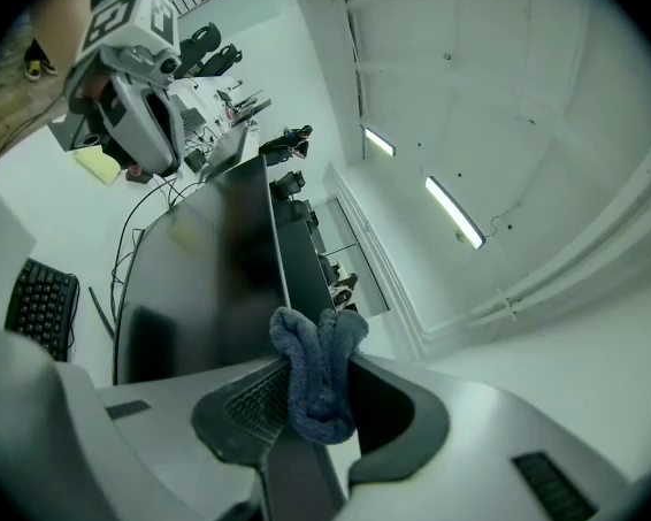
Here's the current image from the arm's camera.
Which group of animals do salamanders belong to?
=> Amphibians
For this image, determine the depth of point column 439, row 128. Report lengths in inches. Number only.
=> 80.3
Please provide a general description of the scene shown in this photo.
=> The photo is a tilted, wide-angle view of an office-like room, with a gripper in the foreground holding a folded blue-grey cloth. Behind it are a large dark monitor, a black keyboard and various cables on a white desk, with another robotic gripper device at the upper left. Office chairs, people in the background and a white ceiling with bright strip lights are also visible.
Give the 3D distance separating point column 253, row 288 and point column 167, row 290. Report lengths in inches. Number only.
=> 5.6
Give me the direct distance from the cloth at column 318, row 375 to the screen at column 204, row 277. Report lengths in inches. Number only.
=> 6.7
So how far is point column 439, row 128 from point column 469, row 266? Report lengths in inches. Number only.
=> 89.1
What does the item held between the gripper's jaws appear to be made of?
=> It appears to be made of a soft, fluffy fabric, such as terry cloth.
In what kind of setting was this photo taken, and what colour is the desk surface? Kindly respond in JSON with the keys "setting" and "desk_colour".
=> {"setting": "indoor office or workspace", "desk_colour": "white"}
